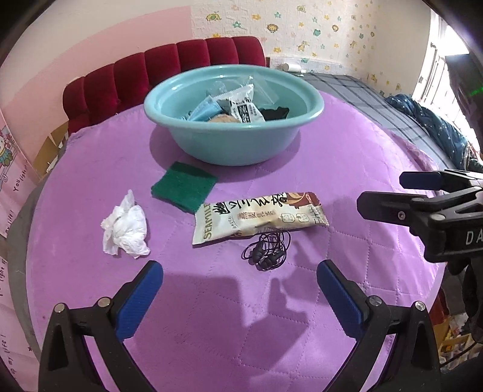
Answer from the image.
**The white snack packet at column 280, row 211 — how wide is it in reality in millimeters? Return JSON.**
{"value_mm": 38}

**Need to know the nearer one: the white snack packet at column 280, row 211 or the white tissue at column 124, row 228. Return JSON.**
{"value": "white tissue"}

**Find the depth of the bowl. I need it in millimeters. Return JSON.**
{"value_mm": 197}

